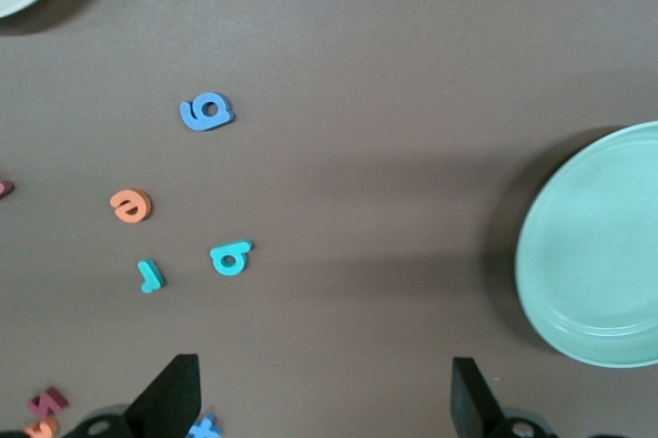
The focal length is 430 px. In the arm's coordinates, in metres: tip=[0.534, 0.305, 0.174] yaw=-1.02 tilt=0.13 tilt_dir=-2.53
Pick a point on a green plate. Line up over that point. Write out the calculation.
Green plate: pixel (613, 255)
Spot straight below the gripper: (339, 230)
Offset right in the picture: about 0.218 m
Offset up in the picture: about -0.024 m
Picture right, in the arm's axes = (cos(yaw), sin(yaw)) = (cos(-1.02), sin(-1.02)) = (0.523, -0.852)
Picture up, in the arm's axes = (-sin(yaw), cos(yaw)) = (0.852, 0.523)
Move = offset right * picture right + offset up * picture up = 0.218 * (0.523, -0.852) + (-0.024) * (0.852, 0.523) = (0.094, -0.198) m
Goal = tip + move = (0.534, 0.305) + (0.094, -0.198) = (0.628, 0.107) m
Distance to move = sqrt(0.094^2 + (-0.198)^2) = 0.219 m
Lined up to begin with (within 0.02 m)? 0.219 >= 0.02, so no
